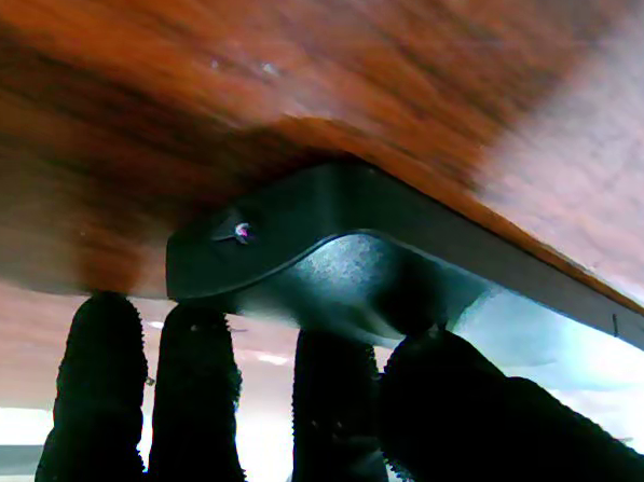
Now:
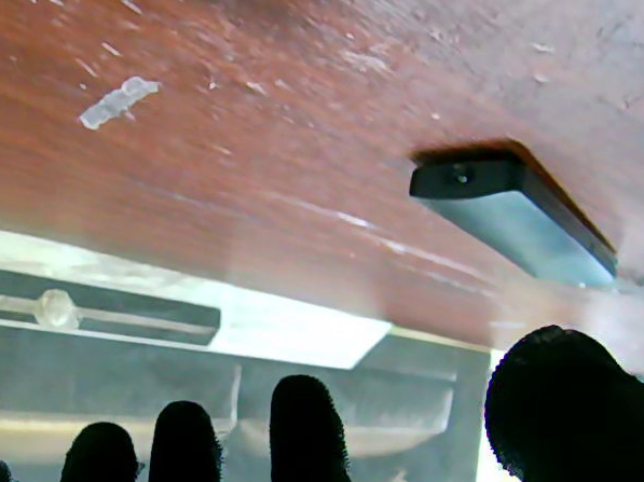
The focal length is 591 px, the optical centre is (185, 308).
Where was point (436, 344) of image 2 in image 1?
hidden
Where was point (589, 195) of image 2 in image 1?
[602, 228]
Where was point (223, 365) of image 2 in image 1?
out of view
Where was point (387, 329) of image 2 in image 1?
hidden
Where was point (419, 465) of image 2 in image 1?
out of view
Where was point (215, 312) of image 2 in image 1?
hidden
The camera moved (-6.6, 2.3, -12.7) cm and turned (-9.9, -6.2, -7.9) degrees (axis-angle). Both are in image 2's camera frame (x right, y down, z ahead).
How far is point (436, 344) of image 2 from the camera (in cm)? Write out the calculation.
Same point in image 1: hidden, so can't triangulate
Estimated depth ≈ 94.1 cm
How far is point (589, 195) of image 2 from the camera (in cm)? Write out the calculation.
Same point in image 1: (602, 228)
Lens distortion: small
Without the rotation = (602, 228) rotated by (9.9, 6.2, 7.9) degrees = (738, 180)
Disparity in x = 738 − 589 = 149 px
Pixels from centre = 738 − 185 = 553 px
Depth = (focal length × move right − pixels from centre × move ahead) ÷ disparity = (591 × (-6.6) − 553 × (-12.7)) ÷ 149 = (-3900.6 − (-7023.1)) ÷ 149 = 3122.5 ÷ 149 = 21.0 cm
